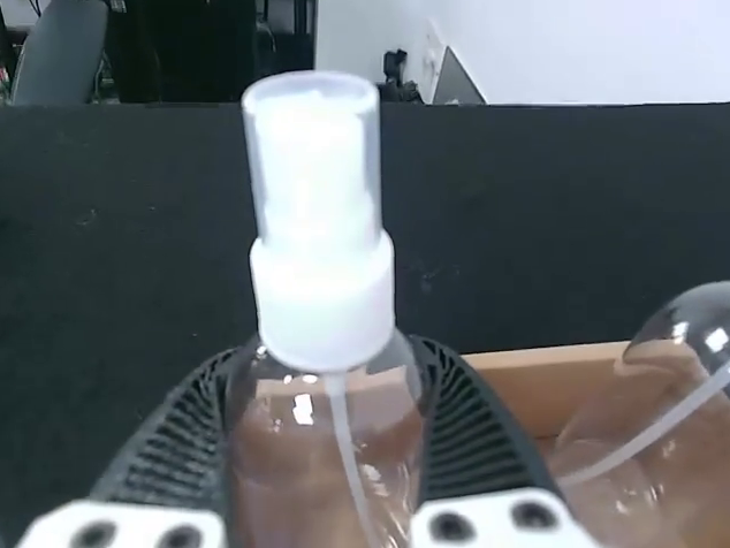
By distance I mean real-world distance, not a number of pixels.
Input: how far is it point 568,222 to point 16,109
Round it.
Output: ~12 inches
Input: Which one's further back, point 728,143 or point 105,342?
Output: point 728,143
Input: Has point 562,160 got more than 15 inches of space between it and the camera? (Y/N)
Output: N
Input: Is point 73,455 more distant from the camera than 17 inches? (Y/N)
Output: N
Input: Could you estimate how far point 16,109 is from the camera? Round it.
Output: ~12 inches
